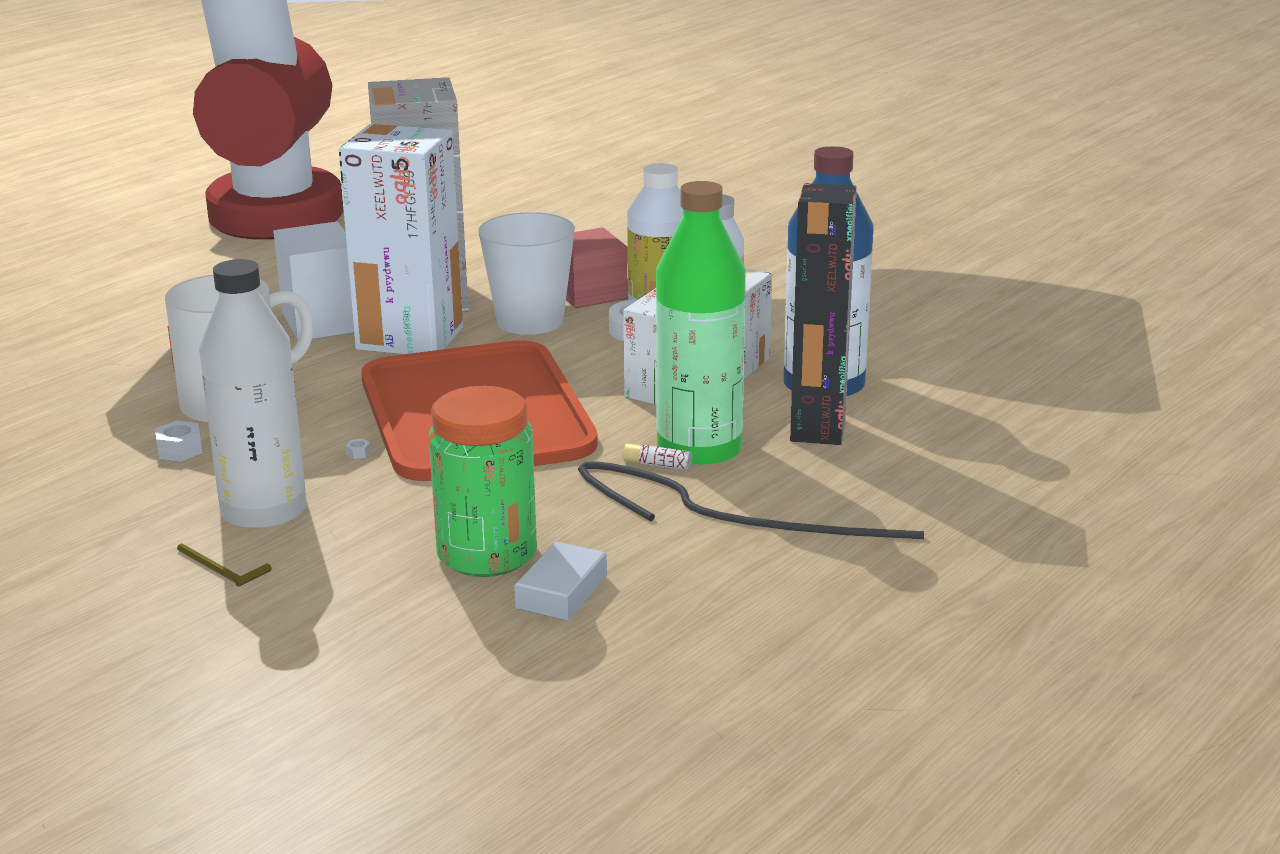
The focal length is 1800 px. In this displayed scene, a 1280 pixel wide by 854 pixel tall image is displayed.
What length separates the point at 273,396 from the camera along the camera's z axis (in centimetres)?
122.8

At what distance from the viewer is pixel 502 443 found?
1.162 m

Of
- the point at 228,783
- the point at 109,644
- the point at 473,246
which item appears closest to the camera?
the point at 228,783

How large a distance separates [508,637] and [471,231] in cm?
72.9

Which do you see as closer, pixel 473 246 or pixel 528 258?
pixel 528 258

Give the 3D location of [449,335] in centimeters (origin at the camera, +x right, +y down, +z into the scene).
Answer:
(-16.3, -7.8, 154.1)

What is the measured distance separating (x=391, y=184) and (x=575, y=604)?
1.499 ft

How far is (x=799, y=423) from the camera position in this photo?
1367mm

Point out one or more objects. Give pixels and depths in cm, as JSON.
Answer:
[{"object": "nut", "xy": [358, 448], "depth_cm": 135.3}, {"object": "bottle", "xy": [700, 332], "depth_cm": 129.5}]

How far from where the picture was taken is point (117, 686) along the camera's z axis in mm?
1094

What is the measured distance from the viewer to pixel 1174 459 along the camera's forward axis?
1.345 m

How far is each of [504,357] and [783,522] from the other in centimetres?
35.5

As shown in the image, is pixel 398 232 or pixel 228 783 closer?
pixel 228 783

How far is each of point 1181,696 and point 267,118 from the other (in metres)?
1.039

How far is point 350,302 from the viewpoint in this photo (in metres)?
1.552

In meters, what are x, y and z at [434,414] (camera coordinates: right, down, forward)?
(-0.133, -0.008, 1.168)

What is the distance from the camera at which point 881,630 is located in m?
1.143

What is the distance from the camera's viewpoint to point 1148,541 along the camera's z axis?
1239 millimetres
